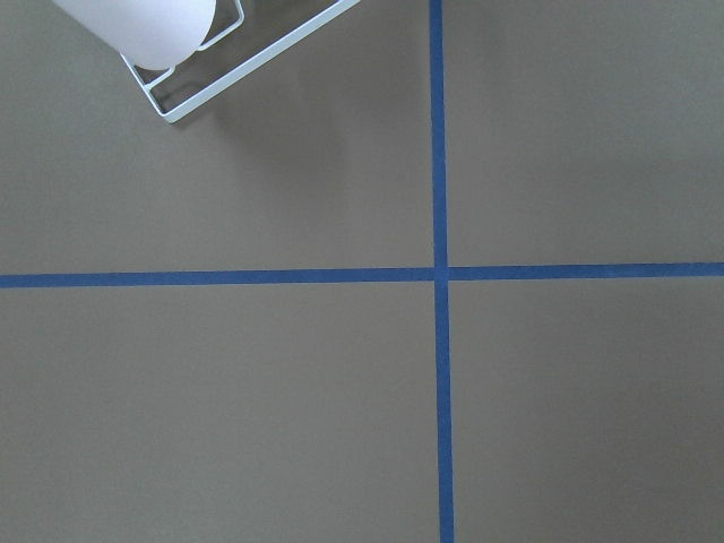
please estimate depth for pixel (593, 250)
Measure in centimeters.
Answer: 38.2
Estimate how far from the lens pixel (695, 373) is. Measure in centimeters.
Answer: 37.0
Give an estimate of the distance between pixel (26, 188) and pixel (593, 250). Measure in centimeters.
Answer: 43.5
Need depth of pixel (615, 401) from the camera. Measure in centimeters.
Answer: 37.2
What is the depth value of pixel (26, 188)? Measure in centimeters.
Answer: 41.1
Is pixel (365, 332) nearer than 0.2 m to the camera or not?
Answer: no
